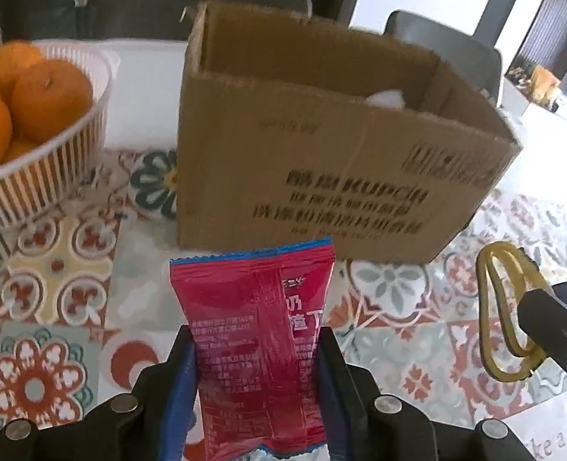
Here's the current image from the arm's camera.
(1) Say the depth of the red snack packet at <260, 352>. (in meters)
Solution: approximately 0.108 meters
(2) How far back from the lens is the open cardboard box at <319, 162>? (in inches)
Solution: approximately 8.5 inches
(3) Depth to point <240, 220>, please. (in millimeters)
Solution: approximately 253 millimeters
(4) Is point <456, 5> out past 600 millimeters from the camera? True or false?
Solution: true
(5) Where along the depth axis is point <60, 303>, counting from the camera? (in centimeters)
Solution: approximately 22.5 centimeters
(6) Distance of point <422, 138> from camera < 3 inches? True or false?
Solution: false
